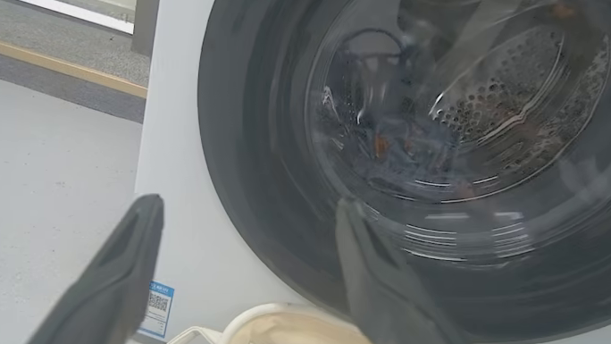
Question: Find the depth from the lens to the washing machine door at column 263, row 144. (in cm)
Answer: 37.7cm

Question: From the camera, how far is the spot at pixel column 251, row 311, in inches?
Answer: 18.0in

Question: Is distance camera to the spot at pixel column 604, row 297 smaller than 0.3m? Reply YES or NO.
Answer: NO

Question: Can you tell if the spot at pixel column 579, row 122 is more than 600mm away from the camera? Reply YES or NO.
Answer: NO

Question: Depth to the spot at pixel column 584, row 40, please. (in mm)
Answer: 368mm

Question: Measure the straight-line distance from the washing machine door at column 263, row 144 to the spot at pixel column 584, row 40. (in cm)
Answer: 27.3cm

